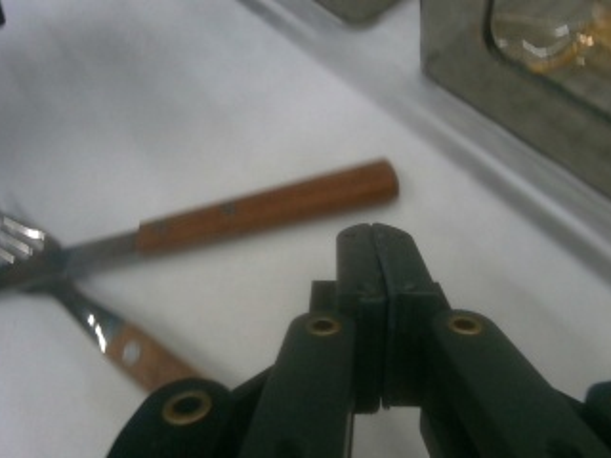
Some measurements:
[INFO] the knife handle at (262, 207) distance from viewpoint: 5.9 inches.
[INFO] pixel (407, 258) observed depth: 3.3 inches.
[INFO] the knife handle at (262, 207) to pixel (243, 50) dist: 3.9 inches.
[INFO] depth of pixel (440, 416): 2.5 inches.
